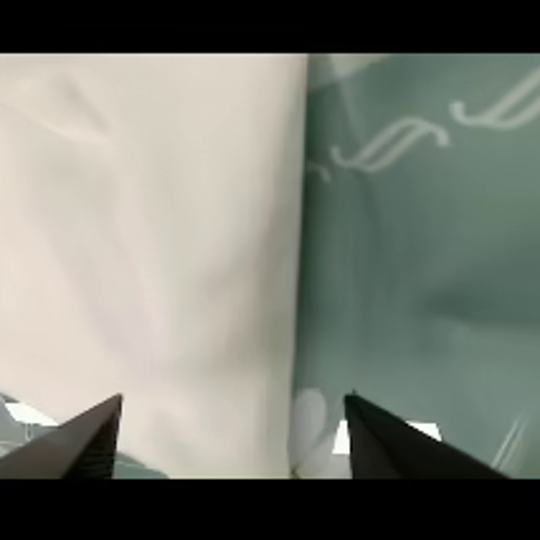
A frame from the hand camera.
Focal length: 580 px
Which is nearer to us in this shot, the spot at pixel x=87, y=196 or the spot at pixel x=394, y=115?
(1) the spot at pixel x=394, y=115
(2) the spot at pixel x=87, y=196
1

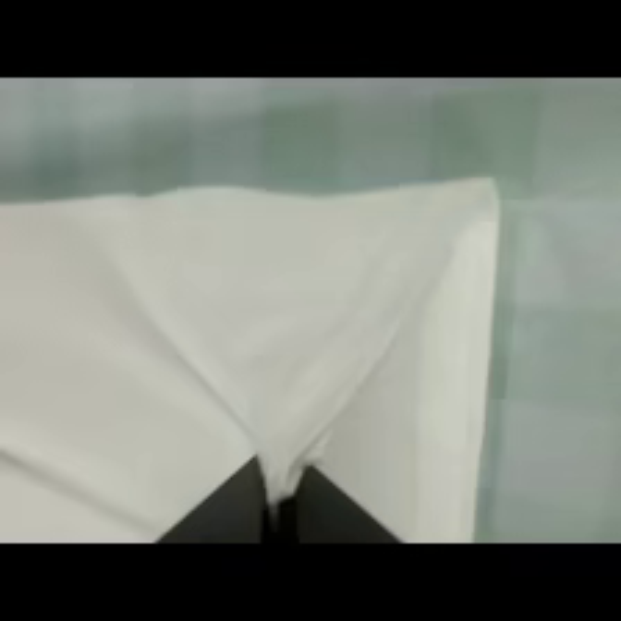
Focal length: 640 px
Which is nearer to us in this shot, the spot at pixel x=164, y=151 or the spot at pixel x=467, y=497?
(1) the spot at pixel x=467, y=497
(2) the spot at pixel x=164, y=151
1

